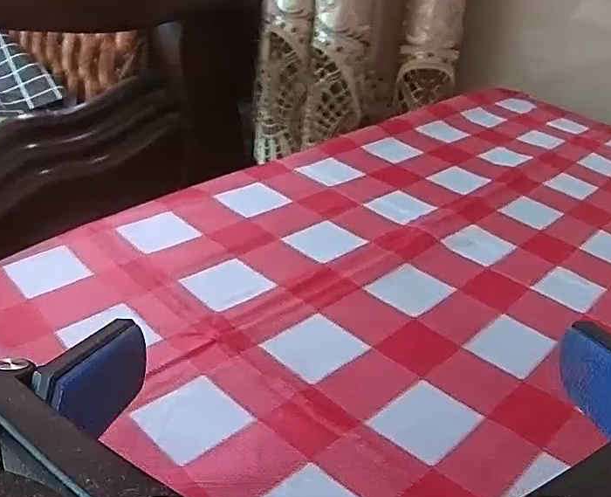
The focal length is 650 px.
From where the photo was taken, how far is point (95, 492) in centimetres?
6.9

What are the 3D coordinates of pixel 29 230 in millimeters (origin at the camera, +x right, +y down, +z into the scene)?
(-277, -13, 614)

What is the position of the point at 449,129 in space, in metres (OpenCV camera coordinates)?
(0.110, -0.090, 0.485)

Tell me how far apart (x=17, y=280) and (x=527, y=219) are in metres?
0.279

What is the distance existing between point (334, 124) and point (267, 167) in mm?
244

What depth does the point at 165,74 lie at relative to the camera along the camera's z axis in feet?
2.335

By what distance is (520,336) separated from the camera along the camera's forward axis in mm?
275

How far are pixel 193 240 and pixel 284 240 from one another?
45 mm

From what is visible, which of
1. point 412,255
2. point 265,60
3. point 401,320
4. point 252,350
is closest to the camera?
point 252,350

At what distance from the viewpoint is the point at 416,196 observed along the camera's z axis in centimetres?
38.3

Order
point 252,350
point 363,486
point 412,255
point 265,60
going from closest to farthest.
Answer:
point 363,486
point 252,350
point 412,255
point 265,60

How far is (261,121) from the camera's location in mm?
678

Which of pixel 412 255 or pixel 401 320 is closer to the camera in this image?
pixel 401 320

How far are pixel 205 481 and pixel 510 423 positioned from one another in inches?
4.41

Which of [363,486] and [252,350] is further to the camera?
[252,350]

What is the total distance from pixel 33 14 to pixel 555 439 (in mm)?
514

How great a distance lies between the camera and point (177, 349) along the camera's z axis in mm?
251

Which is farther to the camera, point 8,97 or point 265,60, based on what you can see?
point 8,97

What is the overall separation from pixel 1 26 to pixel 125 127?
0.723 ft

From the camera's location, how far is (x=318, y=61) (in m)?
0.612

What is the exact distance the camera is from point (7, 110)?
2.401 ft

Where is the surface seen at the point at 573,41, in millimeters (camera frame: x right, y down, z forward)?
(263, -199, 578)

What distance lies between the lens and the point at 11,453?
0.081 m
